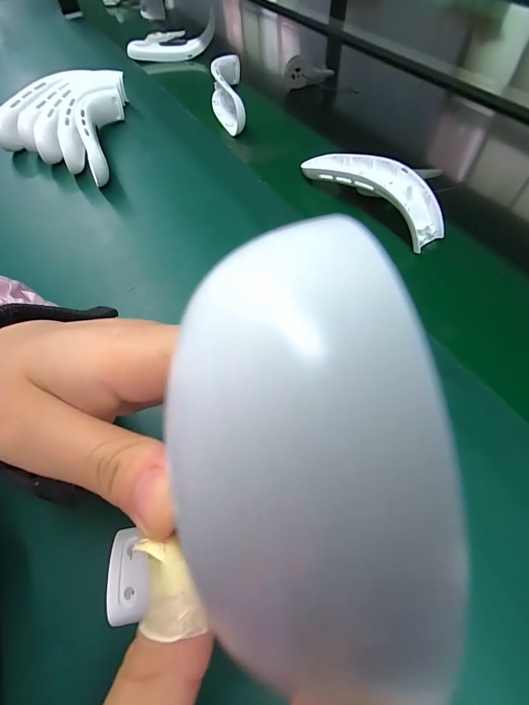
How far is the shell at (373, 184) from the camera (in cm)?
38.7
